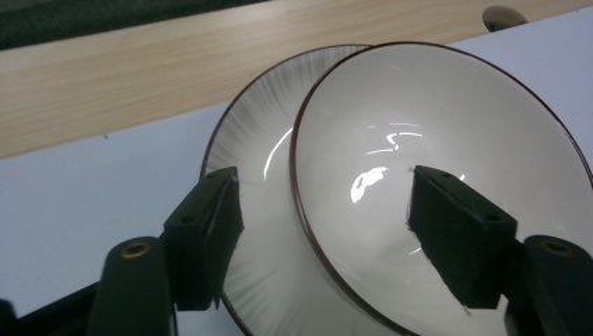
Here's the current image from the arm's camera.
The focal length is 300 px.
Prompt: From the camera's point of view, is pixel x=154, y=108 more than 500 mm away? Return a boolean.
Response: false

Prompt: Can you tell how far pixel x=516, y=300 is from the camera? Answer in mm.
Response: 63 mm

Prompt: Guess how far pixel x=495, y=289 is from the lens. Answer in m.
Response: 0.071 m

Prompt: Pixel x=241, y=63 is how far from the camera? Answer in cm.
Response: 23.3 cm

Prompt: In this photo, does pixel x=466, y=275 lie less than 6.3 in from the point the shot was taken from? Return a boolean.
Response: true

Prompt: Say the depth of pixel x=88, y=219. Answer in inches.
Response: 6.1 in

